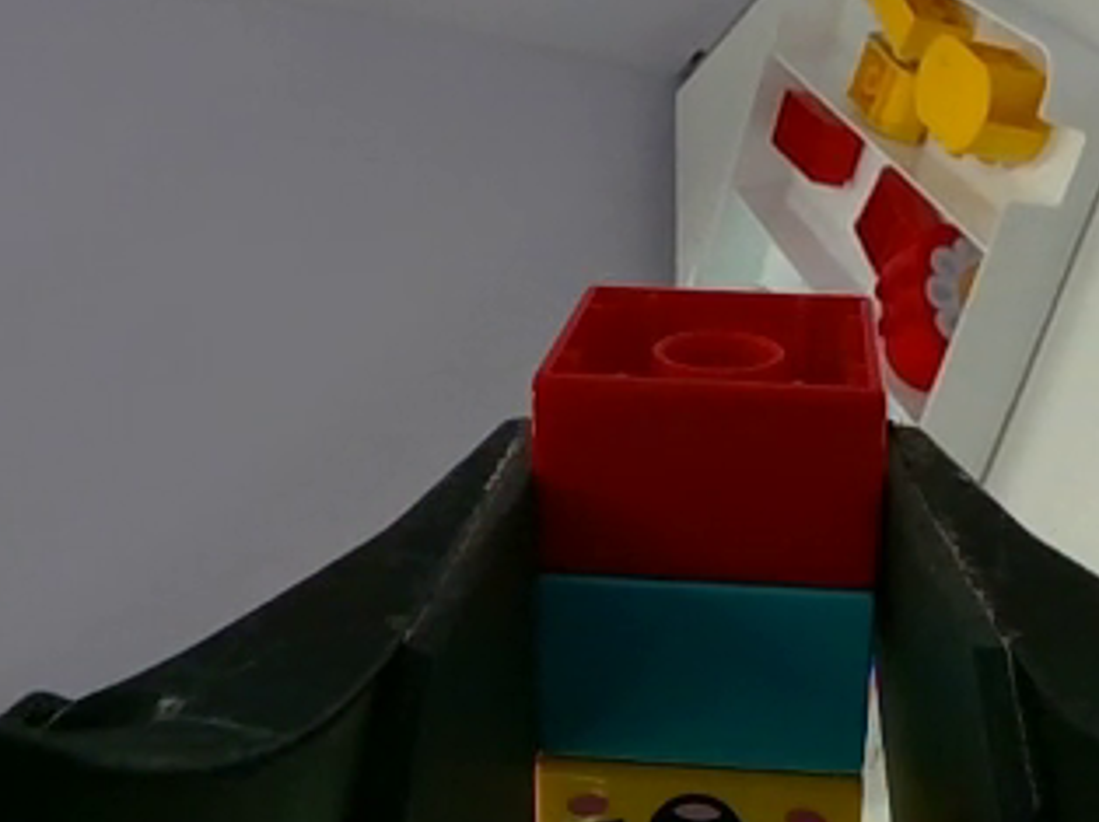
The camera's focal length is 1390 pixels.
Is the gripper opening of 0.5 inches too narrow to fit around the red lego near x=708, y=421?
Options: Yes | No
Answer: Yes
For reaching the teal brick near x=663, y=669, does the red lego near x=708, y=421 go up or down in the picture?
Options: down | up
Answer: down
